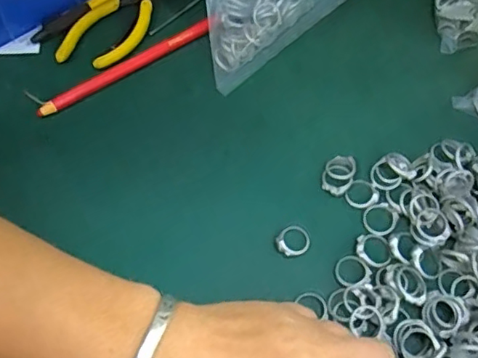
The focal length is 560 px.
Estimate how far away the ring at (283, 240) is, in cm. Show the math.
Opposite edges: (274, 242), (310, 241)
Actual size ≈ 2.2 cm
Size in pixels = √((310 - 274)² + (242 - 241)²) = 36 px
Distance = focal length × actual size / size in pixels = 560 × 2.2 / 36 = 34.2 cm
